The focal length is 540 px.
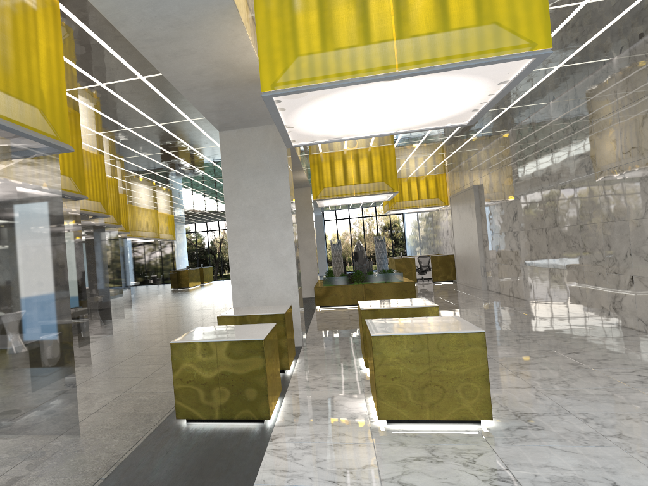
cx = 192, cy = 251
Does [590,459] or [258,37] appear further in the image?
[258,37]

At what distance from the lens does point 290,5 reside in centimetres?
634

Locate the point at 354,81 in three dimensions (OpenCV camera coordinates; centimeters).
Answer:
(185, -193, 616)

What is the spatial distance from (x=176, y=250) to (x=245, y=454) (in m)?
44.5

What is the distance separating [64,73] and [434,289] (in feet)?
74.7

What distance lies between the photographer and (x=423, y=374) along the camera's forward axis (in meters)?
6.54

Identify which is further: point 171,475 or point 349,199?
point 349,199

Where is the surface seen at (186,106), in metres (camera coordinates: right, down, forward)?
(-0.14, -3.44, 12.86)

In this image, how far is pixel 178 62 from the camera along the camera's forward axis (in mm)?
8493

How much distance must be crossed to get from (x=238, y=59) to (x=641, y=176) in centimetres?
891

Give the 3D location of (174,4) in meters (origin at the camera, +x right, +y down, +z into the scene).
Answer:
(-0.21, -3.00, 6.58)

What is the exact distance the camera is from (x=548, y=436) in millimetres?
5965

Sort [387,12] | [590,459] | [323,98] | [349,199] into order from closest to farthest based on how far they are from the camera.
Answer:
[590,459], [387,12], [323,98], [349,199]

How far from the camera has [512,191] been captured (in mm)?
18994

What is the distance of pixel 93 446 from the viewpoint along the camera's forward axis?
678 centimetres

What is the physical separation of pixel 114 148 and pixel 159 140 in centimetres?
157

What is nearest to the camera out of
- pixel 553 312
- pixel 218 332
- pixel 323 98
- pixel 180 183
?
pixel 323 98

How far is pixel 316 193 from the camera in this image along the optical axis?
20446 mm

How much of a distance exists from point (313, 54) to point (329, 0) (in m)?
0.62

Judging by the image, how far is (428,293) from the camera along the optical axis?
77.2 ft

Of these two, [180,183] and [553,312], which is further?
[180,183]

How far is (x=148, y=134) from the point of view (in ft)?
50.4

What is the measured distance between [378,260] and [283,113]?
54.6 feet
